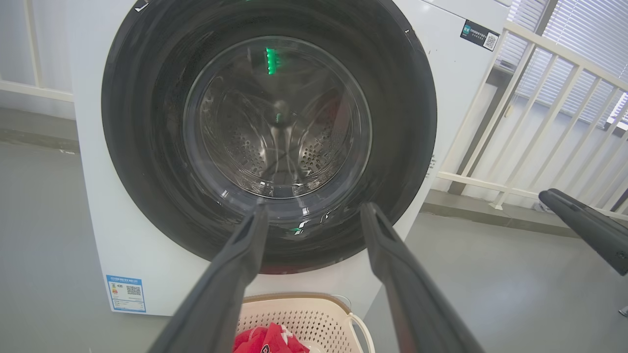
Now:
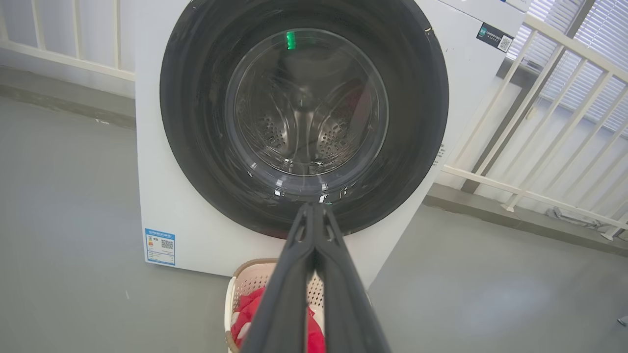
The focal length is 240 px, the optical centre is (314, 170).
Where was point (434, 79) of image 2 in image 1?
[419, 84]
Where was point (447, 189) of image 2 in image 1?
[434, 192]
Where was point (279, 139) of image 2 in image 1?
[257, 158]
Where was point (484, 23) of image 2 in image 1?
[467, 21]
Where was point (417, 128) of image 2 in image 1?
[405, 139]
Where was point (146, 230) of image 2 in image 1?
[107, 277]
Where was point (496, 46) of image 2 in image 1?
[482, 44]
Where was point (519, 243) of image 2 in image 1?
[512, 242]
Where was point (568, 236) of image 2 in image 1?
[558, 229]
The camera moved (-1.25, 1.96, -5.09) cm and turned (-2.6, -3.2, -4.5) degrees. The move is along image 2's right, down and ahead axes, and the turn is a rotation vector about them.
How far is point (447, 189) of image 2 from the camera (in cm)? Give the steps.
Same point in image 1: (434, 192)
Lens distortion: small
Without the rotation = (434, 192) rotated by (2.6, 3.2, 4.5) degrees = (449, 192)
Disparity in y = 192 - 189 = 3 px, too small to triangulate
Estimated depth: about 156.9 cm
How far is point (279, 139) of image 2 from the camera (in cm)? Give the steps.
Same point in image 1: (257, 158)
Lens distortion: small
Without the rotation = (257, 158) rotated by (2.6, 3.2, 4.5) degrees = (272, 143)
Disparity in x = 272 - 279 = -7 px, too small to triangulate
Estimated depth: about 49.3 cm
